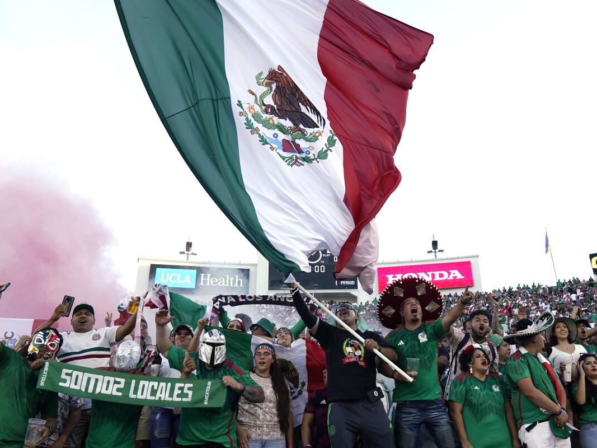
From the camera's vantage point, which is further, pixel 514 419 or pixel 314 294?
pixel 314 294

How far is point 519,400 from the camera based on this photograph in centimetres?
586

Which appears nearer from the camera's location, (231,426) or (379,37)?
(231,426)

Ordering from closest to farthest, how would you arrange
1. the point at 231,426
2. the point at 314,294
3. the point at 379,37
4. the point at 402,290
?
the point at 231,426, the point at 402,290, the point at 379,37, the point at 314,294

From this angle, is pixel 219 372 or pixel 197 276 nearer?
pixel 219 372

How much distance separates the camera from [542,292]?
39652 mm

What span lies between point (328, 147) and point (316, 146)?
0.55ft

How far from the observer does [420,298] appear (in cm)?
639

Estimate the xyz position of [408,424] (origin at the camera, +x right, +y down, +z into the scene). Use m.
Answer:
(1.18, 2.14, 5.58)

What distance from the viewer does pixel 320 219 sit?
6502 millimetres

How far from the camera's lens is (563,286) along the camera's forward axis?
40.4 meters

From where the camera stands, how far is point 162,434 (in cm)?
649

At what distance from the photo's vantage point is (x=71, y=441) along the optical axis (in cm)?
577

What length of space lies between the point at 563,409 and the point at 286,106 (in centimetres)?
484

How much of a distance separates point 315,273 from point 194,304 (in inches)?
1437

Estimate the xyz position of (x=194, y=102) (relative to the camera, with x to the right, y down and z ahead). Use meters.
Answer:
(-1.25, -1.47, 6.31)

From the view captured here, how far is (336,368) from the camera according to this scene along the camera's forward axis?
582 centimetres

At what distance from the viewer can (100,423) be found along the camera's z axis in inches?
200

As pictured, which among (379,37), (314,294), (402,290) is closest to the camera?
(402,290)

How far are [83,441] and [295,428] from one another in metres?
2.53

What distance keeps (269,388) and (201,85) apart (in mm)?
3731

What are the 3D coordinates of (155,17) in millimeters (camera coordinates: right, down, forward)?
(-1738, -2511, 6338)

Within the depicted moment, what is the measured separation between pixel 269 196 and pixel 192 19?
8.05ft
